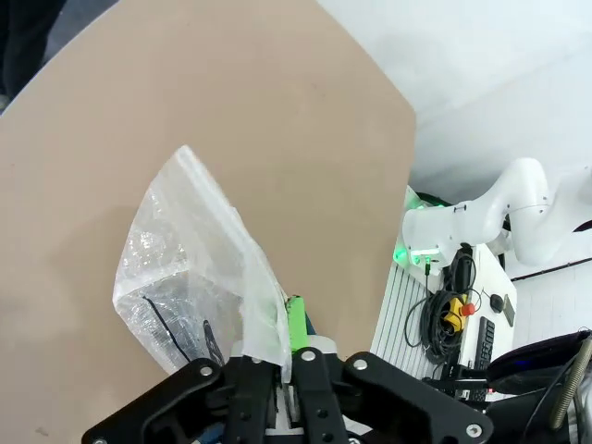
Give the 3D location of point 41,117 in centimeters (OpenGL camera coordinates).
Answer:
(-26.3, 11.3, -26.3)

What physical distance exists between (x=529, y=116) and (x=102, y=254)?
1609mm

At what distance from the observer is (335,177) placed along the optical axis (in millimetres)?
521

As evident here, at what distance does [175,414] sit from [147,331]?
23.5cm

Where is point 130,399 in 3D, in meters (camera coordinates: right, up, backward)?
(-0.168, -0.176, -0.283)

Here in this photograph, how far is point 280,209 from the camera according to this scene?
442 mm

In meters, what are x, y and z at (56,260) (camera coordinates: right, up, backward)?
(-0.228, -0.032, -0.263)

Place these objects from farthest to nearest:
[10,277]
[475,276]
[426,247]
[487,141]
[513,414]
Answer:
[487,141] > [475,276] > [426,247] > [10,277] > [513,414]

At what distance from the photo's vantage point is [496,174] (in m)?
1.570

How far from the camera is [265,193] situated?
1.417 feet

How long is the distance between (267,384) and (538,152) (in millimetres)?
1771

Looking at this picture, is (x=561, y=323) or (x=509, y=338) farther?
(x=561, y=323)

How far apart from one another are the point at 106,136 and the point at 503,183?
77.6cm

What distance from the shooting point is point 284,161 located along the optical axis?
0.460 meters

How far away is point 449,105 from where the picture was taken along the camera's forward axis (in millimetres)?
1336

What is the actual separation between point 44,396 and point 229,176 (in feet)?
1.071

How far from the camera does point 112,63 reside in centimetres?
31.9

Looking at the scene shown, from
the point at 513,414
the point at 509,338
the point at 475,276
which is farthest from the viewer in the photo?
the point at 509,338

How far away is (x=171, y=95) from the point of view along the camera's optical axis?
36.4 cm

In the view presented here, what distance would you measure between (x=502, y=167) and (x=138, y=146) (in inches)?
68.52

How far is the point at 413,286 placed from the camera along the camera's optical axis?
889mm

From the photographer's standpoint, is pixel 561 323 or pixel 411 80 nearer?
pixel 411 80

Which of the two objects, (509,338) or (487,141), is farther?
(487,141)
